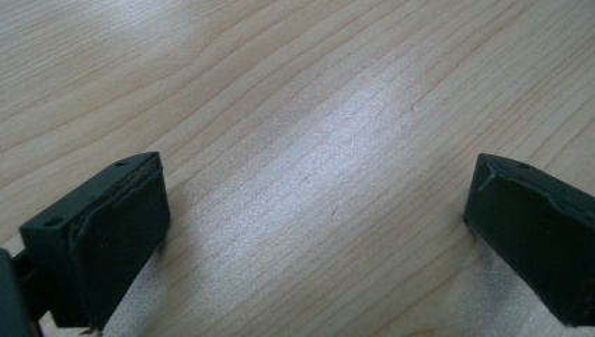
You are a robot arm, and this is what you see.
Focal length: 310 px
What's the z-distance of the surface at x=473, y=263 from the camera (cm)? ~9.3 centimeters
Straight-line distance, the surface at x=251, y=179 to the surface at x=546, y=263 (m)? ~0.079 meters
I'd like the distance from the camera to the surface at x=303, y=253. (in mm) ~93 millimeters
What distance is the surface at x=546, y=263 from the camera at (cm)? ~6.0 centimeters
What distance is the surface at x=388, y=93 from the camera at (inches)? ~4.6 inches
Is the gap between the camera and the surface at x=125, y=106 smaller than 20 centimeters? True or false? true
